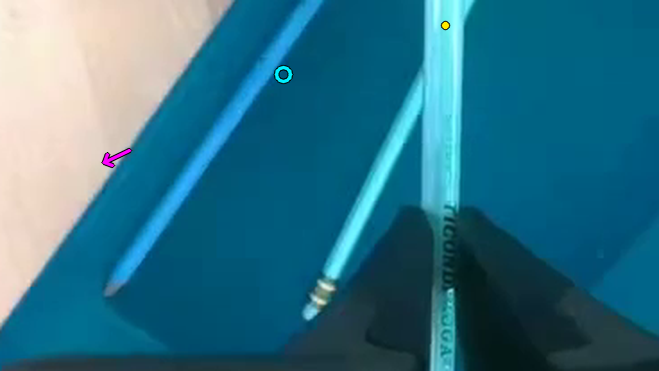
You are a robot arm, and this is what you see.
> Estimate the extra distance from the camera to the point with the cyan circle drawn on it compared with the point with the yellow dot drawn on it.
0.116 m.
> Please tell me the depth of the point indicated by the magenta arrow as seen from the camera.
0.222 m.
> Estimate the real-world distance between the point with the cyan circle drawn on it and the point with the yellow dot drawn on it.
0.122 m.
